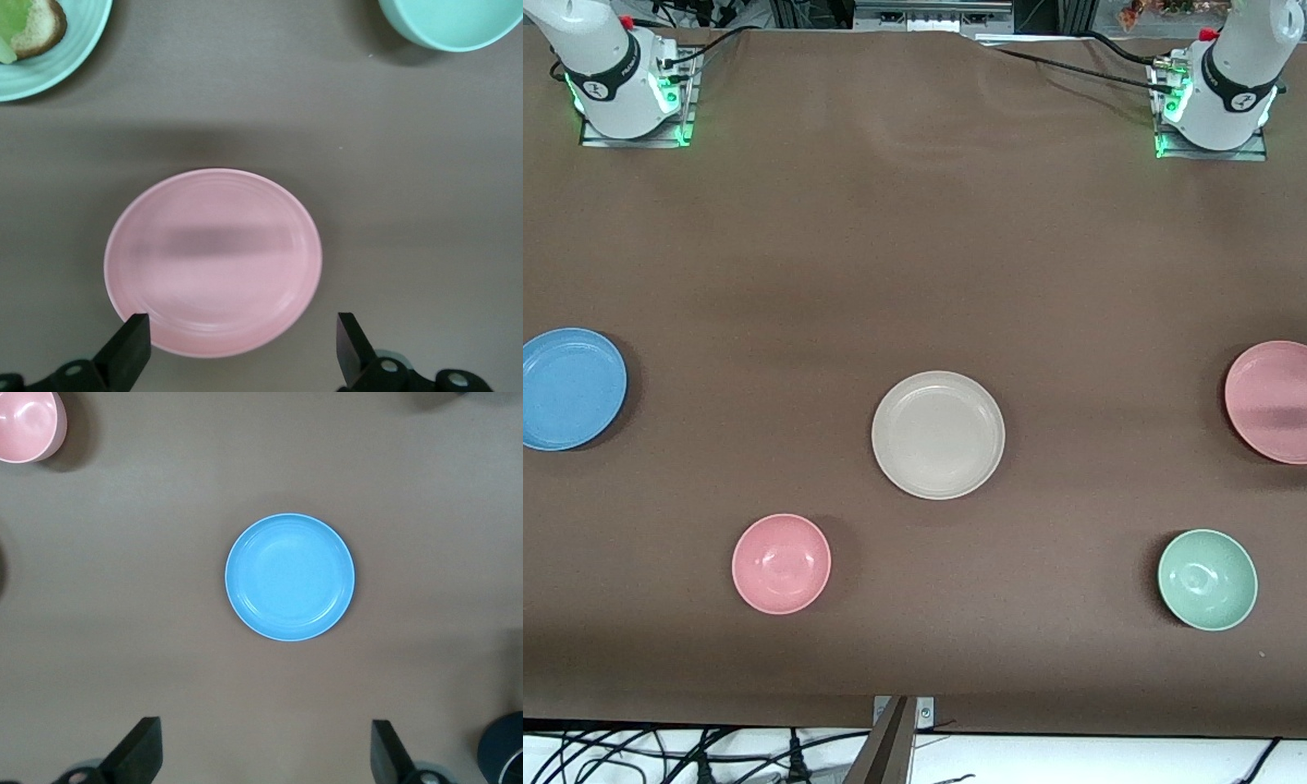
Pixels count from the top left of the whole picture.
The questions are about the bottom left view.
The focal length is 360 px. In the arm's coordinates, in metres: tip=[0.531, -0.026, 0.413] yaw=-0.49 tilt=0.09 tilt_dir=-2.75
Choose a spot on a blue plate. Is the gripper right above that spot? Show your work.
Blue plate: pixel (288, 577)
Going straight down, the gripper lands at: (299, 587)
Gap right in the picture ≈ -0.017 m
Gap up in the picture ≈ 0.016 m
Picture right, in the arm's axes = (cos(yaw), sin(yaw)) = (cos(-0.49), sin(-0.49)) = (0.882, -0.471)
Picture up, in the arm's axes = (-sin(yaw), cos(yaw)) = (0.471, 0.882)
Move = gap right × picture right + gap up × picture up = -0.017 × (0.882, -0.471) + 0.016 × (0.471, 0.882) = (-0.007, 0.022) m
Target = tip + move = (0.531, -0.026) + (-0.007, 0.022) = (0.524, -0.004) m
Length of the move = √((-0.007)² + 0.022²) = 0.023 m
Lined up (within 0.02 m)? 0.023 ≥ 0.02, so no
